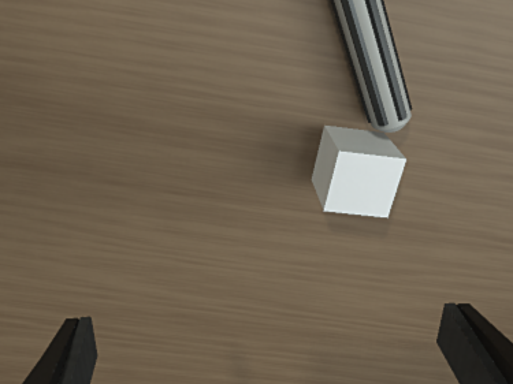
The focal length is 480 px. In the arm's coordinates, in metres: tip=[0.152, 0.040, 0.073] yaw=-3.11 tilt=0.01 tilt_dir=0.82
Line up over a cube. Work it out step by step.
Cube: at (357, 171)
Going straight down, the gripper lands at: (243, 141)
Error right in the image ≈ 0.039 m
Error up in the image ≈ -0.002 m
Image right, in the arm's axes = (cos(yaw), sin(yaw)) = (cos(-3.11), sin(-3.11)) = (-1.000, -0.032)
Image up, in the arm's axes = (-sin(yaw), cos(yaw)) = (0.032, -1.000)
Move = error right × image right + error up × image up = 0.039 × (-1.000, -0.032) + (-0.002) × (0.032, -1.000) = (-0.039, 0.001) m
Goal = tip + move = (0.152, 0.040) + (-0.039, 0.001) = (0.113, 0.041) m
Distance to move = √((-0.039)² + 0.001²) = 0.039 m
Lined up before the move (within 0.02 m)? 0.039 ≥ 0.02, so no
